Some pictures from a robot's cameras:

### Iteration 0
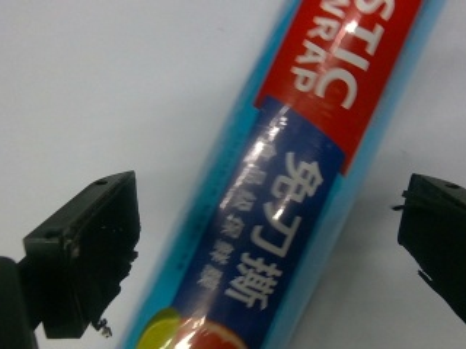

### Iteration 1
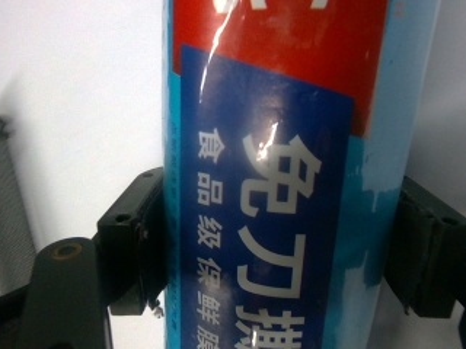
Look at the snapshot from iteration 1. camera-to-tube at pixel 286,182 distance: 0.050 m
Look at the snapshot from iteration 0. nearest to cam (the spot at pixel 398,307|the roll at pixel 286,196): the roll at pixel 286,196
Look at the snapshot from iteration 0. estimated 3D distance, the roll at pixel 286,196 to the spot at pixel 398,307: 0.082 m
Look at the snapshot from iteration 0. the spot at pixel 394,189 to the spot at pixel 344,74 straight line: 0.069 m
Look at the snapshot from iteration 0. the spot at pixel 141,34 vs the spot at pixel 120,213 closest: the spot at pixel 120,213
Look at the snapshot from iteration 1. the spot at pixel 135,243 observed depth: 0.067 m
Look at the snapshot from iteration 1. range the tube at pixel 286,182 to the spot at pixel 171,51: 0.030 m
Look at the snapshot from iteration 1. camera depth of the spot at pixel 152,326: 0.212 m
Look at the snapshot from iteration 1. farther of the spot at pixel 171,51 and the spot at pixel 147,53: the spot at pixel 147,53
